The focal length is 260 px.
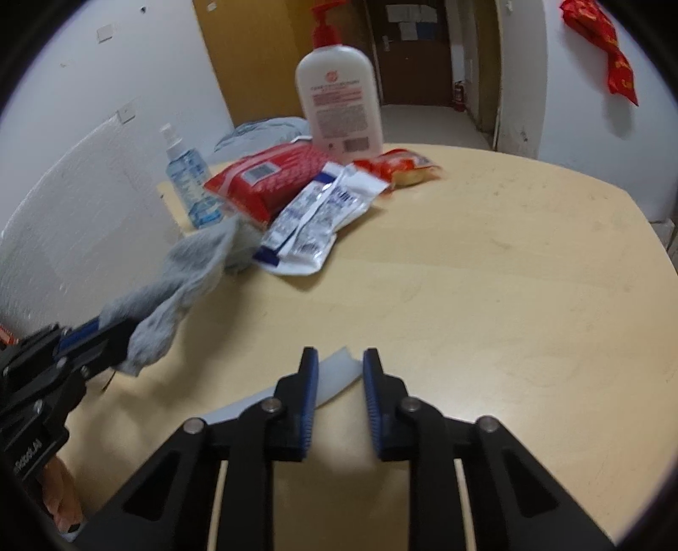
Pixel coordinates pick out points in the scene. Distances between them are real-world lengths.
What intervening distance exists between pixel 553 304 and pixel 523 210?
0.350 ft

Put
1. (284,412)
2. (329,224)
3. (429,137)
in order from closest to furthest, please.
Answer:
(284,412) → (329,224) → (429,137)

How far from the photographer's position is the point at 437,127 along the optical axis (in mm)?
2233

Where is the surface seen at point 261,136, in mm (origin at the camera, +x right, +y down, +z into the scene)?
(-423, -822, 1189)

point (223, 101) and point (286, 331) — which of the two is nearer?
point (286, 331)

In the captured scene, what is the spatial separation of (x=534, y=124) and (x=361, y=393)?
1.60m

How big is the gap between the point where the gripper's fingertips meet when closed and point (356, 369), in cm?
1.1

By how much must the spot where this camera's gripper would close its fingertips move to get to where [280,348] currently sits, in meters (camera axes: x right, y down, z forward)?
(-0.037, 0.000, 0.024)

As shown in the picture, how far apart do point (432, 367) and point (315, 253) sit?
0.11 m

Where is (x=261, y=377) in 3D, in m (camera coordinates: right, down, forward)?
(-0.046, 0.053, 0.142)

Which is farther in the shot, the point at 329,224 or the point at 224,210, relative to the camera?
the point at 224,210

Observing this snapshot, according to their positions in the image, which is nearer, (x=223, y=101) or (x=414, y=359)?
(x=414, y=359)

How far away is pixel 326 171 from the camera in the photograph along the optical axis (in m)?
0.22

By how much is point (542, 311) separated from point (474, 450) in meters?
0.12

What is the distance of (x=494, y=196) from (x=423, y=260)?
0.12 meters

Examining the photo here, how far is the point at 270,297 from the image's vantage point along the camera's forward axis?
179 mm

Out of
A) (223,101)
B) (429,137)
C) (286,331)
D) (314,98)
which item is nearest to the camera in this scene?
(286,331)

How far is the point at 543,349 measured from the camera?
0.12m

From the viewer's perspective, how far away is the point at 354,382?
0.13m

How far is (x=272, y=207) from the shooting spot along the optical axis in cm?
20.8

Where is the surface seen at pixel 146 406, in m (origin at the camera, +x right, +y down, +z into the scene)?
(-0.142, 0.087, 0.137)

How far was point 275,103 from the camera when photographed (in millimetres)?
1237

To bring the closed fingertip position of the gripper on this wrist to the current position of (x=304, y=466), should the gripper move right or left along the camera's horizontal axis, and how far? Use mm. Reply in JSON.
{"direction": "left", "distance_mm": 19}

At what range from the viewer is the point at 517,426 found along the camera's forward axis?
96 millimetres

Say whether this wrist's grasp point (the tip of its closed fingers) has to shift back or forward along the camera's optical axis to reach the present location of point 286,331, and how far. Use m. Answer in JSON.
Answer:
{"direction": "forward", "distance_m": 0.031}

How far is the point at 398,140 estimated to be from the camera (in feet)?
6.85

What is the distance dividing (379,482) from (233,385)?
100 millimetres
